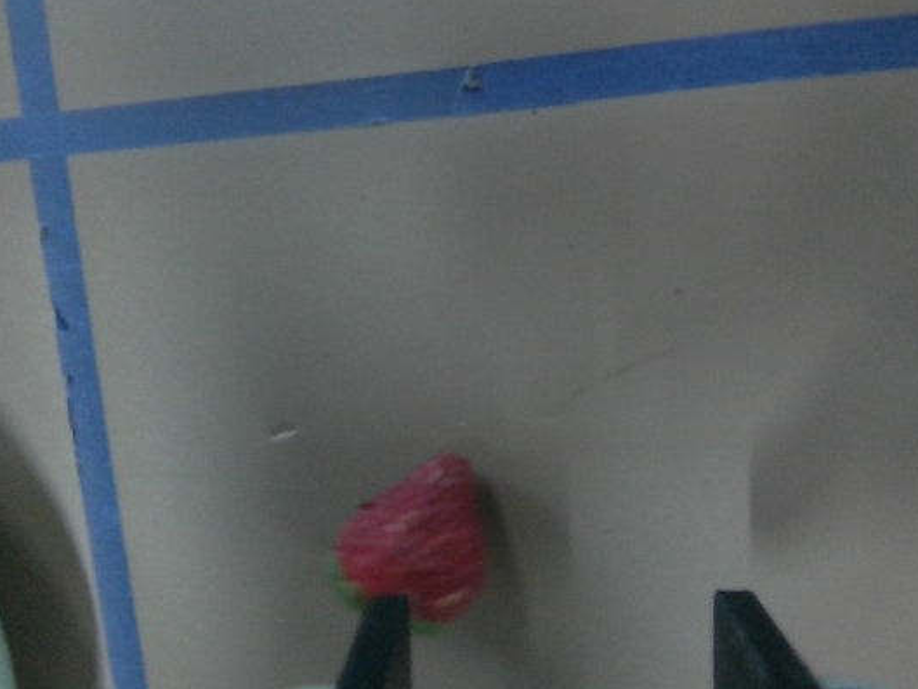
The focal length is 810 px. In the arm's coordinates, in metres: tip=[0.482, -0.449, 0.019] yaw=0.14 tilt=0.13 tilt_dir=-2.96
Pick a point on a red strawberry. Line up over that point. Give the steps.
Red strawberry: at (413, 542)
Going straight down, the gripper lands at: (566, 586)
Error right in the picture ≈ -0.032 m
Error up in the picture ≈ 0.015 m
Picture right, in the arm's axes = (cos(yaw), sin(yaw)) = (cos(0.14), sin(0.14)) = (0.990, 0.140)
Picture up, in the arm's axes = (-sin(yaw), cos(yaw)) = (-0.140, 0.990)
Move = error right · picture right + error up · picture up = -0.032 · (0.990, 0.140) + 0.015 · (-0.140, 0.990) = (-0.034, 0.010) m
Goal = tip + move = (0.482, -0.449) + (-0.034, 0.010) = (0.448, -0.439) m
Distance to move = √((-0.034)² + 0.010²) = 0.035 m
Lined up before the move (within 0.02 m)? 0.035 ≥ 0.02, so no
